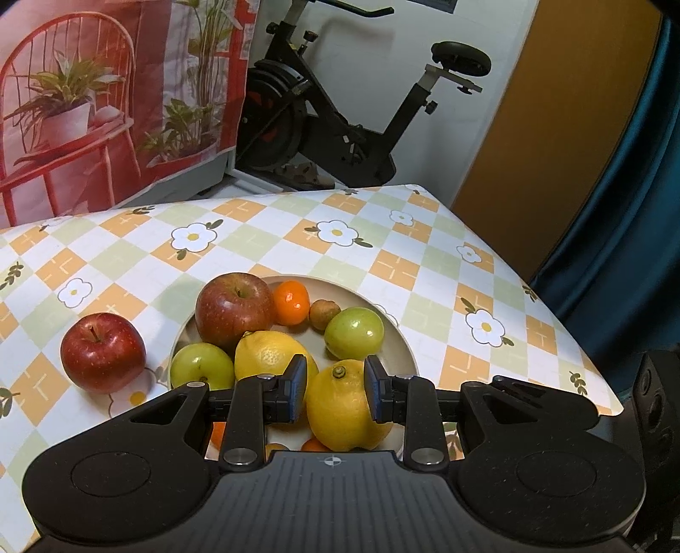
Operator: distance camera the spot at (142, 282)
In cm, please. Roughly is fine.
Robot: Depth: 28cm.
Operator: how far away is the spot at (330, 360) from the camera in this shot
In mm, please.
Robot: 262mm from the camera.
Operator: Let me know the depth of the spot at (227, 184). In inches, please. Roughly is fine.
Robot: Approximately 51in.
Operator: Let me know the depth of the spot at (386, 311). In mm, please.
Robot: Close to 322mm.
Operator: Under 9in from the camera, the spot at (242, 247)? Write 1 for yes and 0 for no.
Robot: 0
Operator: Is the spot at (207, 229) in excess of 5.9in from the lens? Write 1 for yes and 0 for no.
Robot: 1
